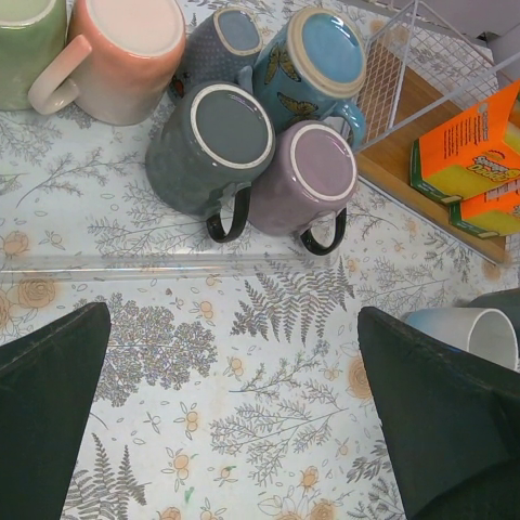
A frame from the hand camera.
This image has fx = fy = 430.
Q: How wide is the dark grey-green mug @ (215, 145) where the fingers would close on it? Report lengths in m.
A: Maybe 0.078 metres.
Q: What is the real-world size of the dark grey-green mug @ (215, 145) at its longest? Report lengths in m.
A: 0.114 metres.
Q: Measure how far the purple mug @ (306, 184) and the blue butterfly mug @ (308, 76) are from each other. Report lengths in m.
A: They're about 0.087 metres apart.
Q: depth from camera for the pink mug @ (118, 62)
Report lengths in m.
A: 0.301 metres or so.
